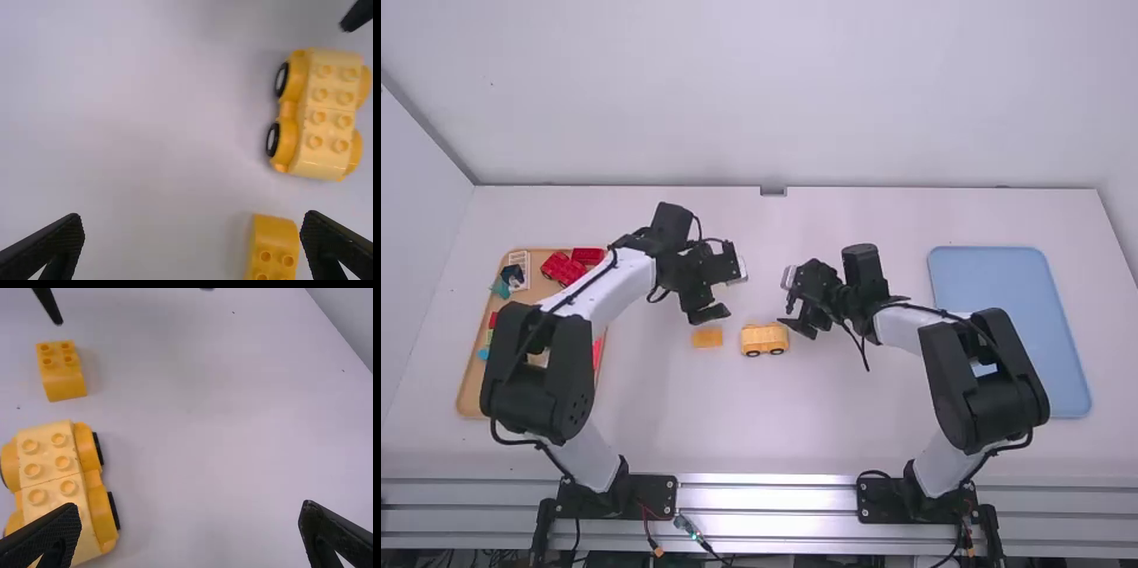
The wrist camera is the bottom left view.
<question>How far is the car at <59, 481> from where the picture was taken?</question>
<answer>Approximately 13.3cm.</answer>
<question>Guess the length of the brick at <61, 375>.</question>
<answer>Approximately 5.4cm.</answer>
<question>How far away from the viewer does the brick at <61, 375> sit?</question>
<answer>Approximately 19.0cm.</answer>
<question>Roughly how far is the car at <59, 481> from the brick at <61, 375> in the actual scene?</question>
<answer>Approximately 9.9cm.</answer>
